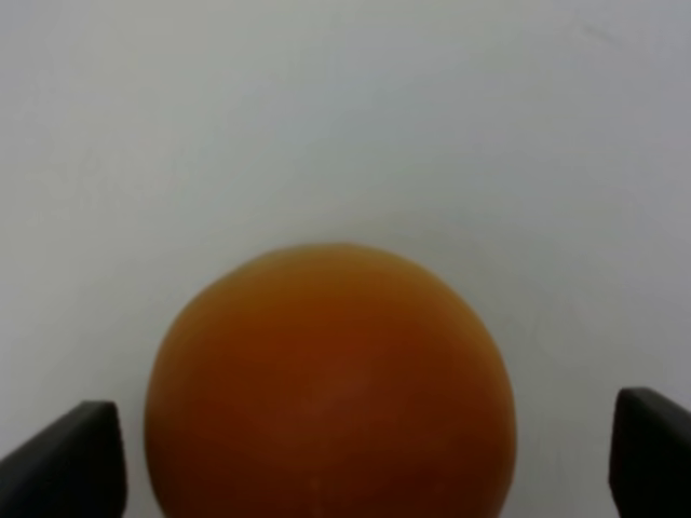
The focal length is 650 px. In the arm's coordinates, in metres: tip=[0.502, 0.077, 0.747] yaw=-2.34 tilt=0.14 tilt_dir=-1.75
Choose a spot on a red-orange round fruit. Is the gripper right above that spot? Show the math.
Red-orange round fruit: pixel (329, 378)
Where the gripper would land: (370, 431)
Error right in the image ≈ -0.008 m
Error up in the image ≈ 0.015 m
Image right, in the arm's axes = (cos(yaw), sin(yaw)) = (cos(-2.34), sin(-2.34)) = (-0.696, -0.718)
Image up, in the arm's axes = (-sin(yaw), cos(yaw)) = (0.718, -0.696)
Move = error right × image right + error up × image up = -0.008 × (-0.696, -0.718) + 0.015 × (0.718, -0.696) = (0.016, -0.005) m
Target = tip + move = (0.502, 0.077) + (0.016, -0.005) = (0.518, 0.072) m
Length of the move = √(0.016² + (-0.005)²) = 0.017 m
Lined up (within 0.02 m)? 0.017 < 0.02, so yes
